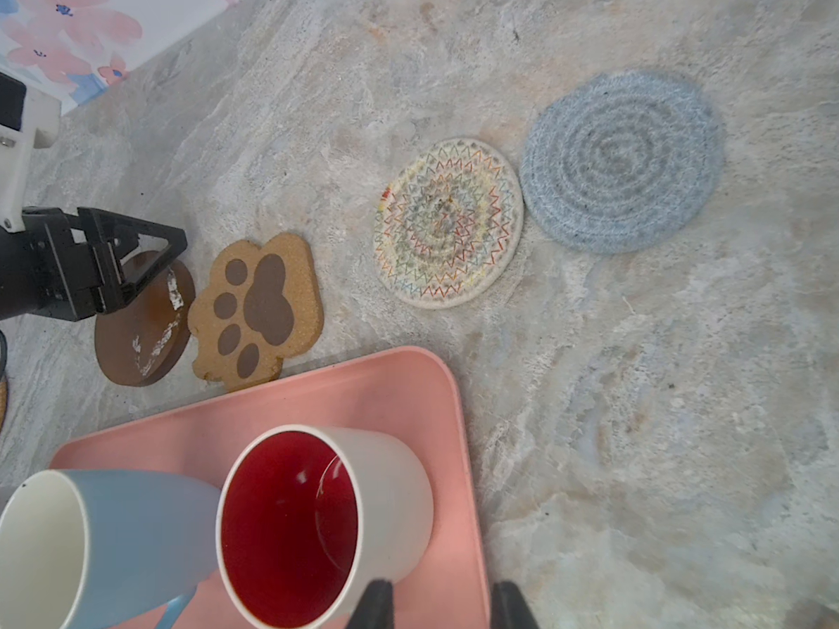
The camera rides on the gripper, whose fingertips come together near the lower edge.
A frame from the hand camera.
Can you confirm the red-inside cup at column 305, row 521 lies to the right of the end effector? no
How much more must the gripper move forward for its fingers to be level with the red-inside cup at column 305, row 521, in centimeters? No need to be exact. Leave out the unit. 14
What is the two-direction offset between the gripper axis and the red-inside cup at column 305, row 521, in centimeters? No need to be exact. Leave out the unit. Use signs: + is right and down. -9, 13
